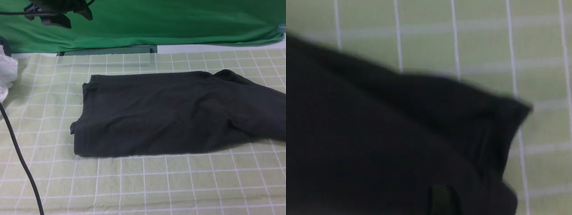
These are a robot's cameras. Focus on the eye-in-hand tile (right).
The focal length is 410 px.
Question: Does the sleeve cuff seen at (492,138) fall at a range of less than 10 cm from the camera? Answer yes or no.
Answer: No

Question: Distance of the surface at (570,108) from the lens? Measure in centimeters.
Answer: 35.4 cm

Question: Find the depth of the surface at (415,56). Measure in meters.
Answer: 0.327 m

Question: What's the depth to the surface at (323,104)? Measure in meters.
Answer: 0.288 m

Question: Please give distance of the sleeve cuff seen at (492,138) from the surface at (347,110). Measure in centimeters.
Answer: 11.6 cm

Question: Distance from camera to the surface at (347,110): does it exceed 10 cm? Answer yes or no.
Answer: Yes

